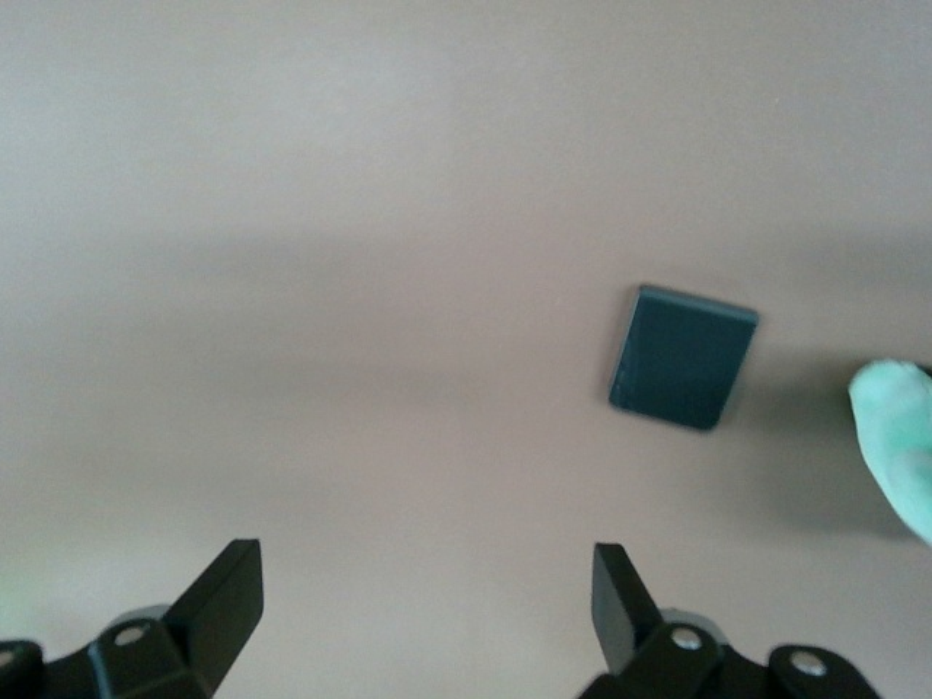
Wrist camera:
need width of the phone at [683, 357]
~7.5 cm
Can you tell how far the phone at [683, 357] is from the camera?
~36.1 cm
